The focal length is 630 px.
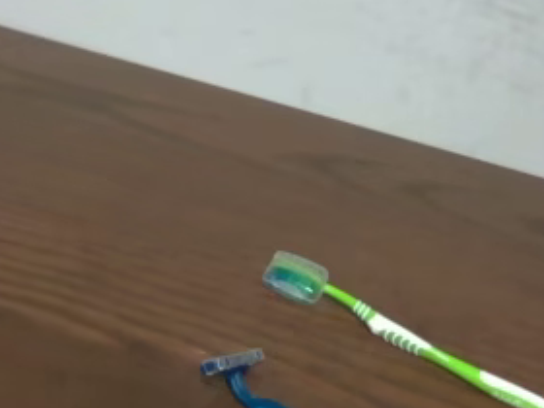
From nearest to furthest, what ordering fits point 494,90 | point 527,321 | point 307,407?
point 307,407
point 527,321
point 494,90

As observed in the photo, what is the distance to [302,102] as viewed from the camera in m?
0.612

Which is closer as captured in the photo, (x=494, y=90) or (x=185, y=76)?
(x=494, y=90)

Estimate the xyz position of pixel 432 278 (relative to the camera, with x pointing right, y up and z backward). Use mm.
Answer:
(110, -51, -422)

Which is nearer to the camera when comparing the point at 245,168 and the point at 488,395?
the point at 488,395

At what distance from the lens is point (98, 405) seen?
11.56 inches

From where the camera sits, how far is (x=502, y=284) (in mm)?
431

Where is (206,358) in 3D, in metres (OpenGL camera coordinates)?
(-0.032, -0.079, -0.328)

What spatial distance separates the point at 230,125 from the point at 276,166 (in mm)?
69

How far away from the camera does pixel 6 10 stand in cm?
62.5

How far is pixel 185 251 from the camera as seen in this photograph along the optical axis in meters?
0.398

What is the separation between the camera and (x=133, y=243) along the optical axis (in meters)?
0.396

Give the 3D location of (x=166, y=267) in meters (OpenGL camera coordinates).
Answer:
(-0.061, -0.037, -0.382)

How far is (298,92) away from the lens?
1.993 ft

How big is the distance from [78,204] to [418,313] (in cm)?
22.5

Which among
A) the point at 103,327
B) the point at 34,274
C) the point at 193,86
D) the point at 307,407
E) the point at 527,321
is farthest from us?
the point at 193,86

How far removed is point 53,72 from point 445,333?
399 mm

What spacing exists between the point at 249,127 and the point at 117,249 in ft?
0.683

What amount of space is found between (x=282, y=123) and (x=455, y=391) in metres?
0.314

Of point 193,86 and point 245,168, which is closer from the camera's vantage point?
point 245,168

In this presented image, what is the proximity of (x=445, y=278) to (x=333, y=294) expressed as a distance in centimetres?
9.6

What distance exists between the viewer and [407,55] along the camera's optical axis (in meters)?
0.569

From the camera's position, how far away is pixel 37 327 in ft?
1.070
